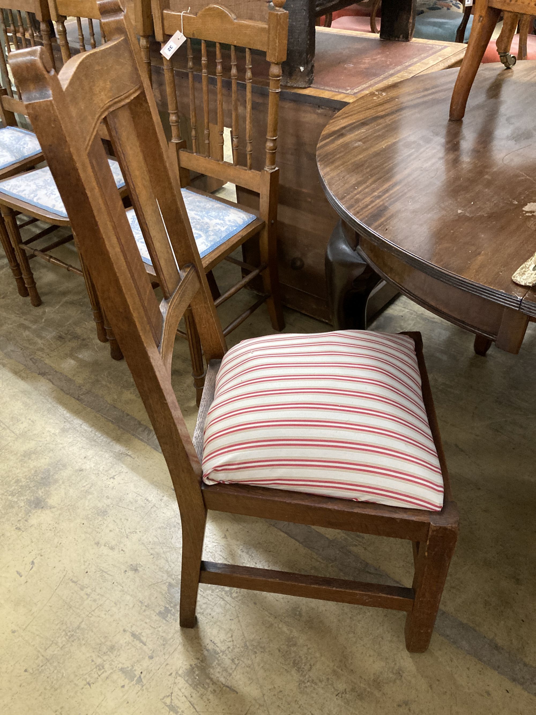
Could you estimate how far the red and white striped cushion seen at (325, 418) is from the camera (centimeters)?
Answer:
Looks like 133 centimeters.
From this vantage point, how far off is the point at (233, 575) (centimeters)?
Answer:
Maybe 146 centimeters.
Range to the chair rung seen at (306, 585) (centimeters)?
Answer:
The camera is 143 centimeters from the chair rung seen at (306, 585).
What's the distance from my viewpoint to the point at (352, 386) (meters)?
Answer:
The camera is 1.37 meters from the point at (352, 386).
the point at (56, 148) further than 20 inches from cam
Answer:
yes
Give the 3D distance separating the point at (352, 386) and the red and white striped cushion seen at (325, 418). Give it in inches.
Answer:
~3 inches
